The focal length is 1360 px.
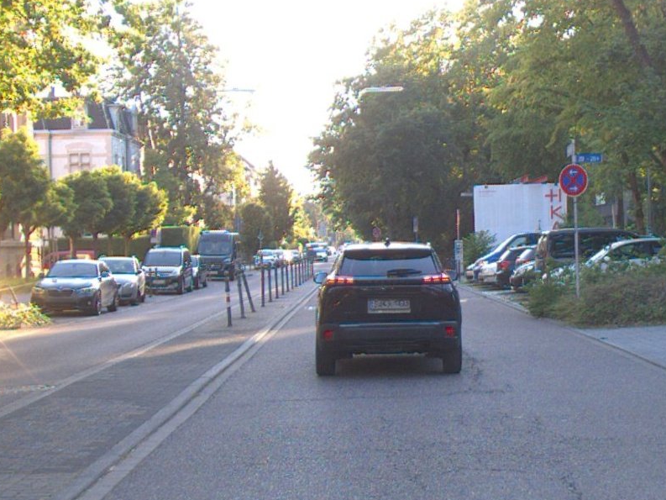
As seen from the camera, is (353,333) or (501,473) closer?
(501,473)

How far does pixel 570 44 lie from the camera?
122 ft

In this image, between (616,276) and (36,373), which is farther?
(616,276)

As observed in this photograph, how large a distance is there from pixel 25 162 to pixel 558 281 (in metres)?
32.5

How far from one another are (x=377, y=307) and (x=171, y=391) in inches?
96.7

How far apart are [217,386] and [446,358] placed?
8.89ft

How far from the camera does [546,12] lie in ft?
117

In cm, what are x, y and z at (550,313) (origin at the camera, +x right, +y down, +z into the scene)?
(452, 126, 2792)

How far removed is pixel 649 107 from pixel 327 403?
1653 centimetres

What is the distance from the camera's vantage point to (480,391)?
14379mm

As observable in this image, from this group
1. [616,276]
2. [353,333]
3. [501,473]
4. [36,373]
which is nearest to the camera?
[501,473]

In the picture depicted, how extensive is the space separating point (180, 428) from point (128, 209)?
66.0 metres

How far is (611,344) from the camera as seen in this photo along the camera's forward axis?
20361mm

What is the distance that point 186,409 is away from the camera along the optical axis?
528 inches

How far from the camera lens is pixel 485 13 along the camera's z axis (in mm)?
37674

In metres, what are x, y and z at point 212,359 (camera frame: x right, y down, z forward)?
(-1.63, 1.43, 18.97)

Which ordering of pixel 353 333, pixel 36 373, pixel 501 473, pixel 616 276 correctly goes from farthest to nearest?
pixel 616 276 → pixel 36 373 → pixel 353 333 → pixel 501 473

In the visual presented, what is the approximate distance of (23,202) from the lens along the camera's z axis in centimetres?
5568

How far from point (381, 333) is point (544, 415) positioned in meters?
3.55

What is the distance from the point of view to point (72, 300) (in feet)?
122

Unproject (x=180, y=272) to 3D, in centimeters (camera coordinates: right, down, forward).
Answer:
(-606, 86, 5539)

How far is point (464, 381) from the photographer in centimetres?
1529
